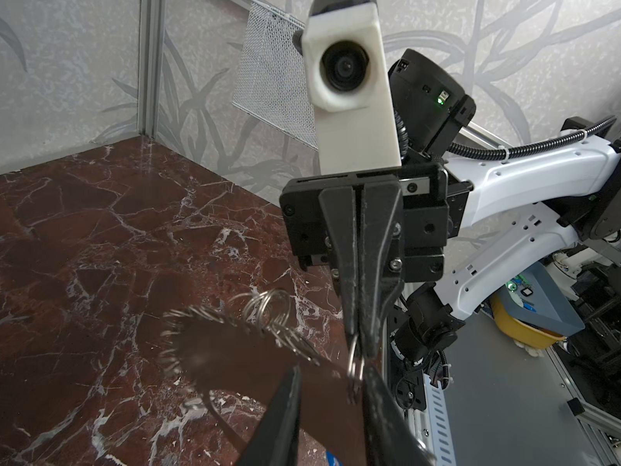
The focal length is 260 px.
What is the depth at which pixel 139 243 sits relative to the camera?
471 millimetres

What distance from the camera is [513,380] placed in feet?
1.842

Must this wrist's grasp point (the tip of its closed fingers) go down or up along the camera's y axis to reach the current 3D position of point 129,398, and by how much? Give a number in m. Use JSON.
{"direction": "down", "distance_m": 0.125}

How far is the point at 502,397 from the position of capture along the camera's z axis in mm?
513

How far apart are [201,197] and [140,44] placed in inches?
14.41

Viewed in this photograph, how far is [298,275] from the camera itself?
557 millimetres

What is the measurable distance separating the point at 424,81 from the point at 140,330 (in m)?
0.430

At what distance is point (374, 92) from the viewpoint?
0.121 m

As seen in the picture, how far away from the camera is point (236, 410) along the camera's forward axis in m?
0.342

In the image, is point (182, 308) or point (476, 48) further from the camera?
point (476, 48)

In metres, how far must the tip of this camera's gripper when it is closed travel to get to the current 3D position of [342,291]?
0.032

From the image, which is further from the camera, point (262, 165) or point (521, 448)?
point (262, 165)

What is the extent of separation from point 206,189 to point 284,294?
0.320 metres

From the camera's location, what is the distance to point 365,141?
5.65 inches

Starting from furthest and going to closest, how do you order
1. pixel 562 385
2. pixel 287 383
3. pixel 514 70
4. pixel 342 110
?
pixel 562 385
pixel 514 70
pixel 342 110
pixel 287 383

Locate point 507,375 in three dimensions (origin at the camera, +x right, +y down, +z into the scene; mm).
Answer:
(457, 309, 569)

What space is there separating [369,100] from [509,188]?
224 mm

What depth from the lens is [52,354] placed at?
0.322 metres

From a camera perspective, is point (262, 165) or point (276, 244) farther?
point (262, 165)

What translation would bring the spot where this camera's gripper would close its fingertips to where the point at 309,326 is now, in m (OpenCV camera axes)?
(-0.007, 0.107, 0.380)

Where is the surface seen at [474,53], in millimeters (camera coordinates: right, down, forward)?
(340, -347, 512)

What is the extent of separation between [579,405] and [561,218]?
0.559 metres

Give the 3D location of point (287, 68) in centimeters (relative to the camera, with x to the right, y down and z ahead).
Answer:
(-5.0, -34.1, 58.7)

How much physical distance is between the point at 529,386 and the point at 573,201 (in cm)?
49.2

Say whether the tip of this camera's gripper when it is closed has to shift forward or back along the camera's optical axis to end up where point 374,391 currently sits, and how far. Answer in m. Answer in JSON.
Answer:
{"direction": "back", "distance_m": 0.017}

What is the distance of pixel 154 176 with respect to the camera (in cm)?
61.3

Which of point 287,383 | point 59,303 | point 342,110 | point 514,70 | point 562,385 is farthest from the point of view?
point 562,385
